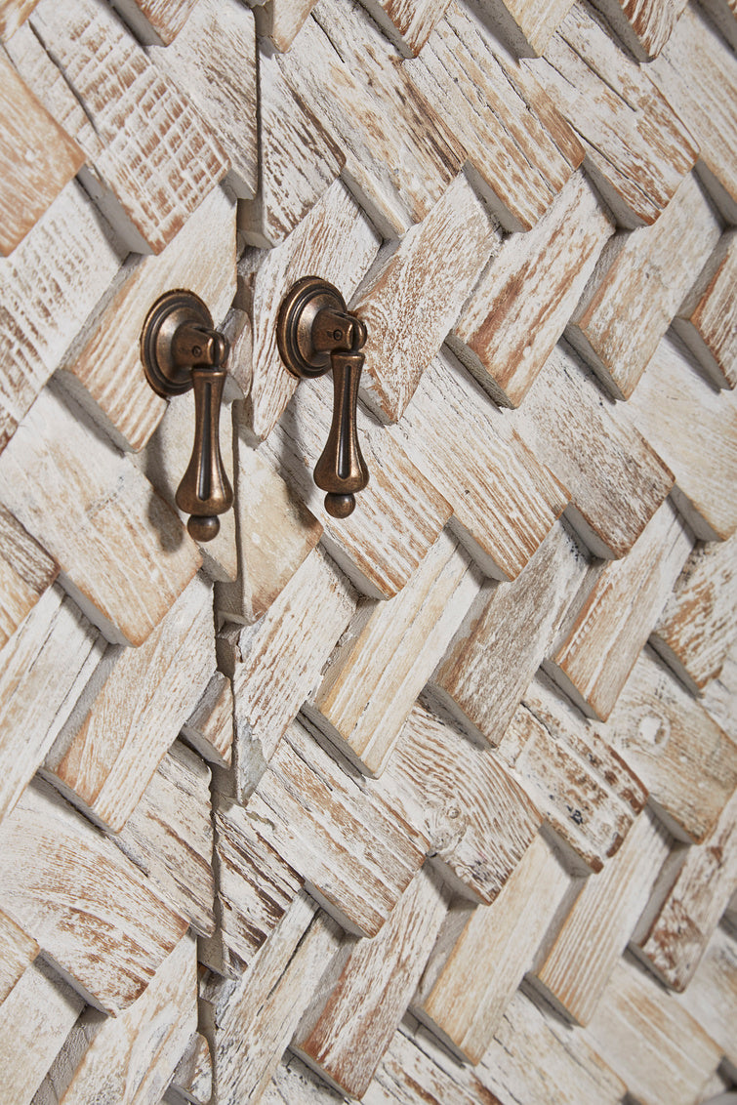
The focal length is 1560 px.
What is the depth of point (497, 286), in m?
0.519
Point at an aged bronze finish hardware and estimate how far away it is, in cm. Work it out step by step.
Position in the image: (204, 373)
Edges: (176, 291), (211, 538)
Size in pixels = √((211 - 176)² + (538 - 291)²) = 249 px
Real size ≈ 7.2 cm
Distance from the camera = focal length · real size / size in pixels = 1560 · 7.2 / 249 = 45.1 cm
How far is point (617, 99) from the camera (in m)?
0.539
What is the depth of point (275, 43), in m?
0.461
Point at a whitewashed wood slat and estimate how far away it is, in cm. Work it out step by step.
Position in the image: (126, 314)
Edges: (100, 422), (224, 190)
Size in pixels = √((224 - 100)² + (422 - 190)²) = 263 px
Real size ≈ 7.6 cm
Distance from the camera = focal length · real size / size in pixels = 1560 · 7.6 / 263 = 45.1 cm
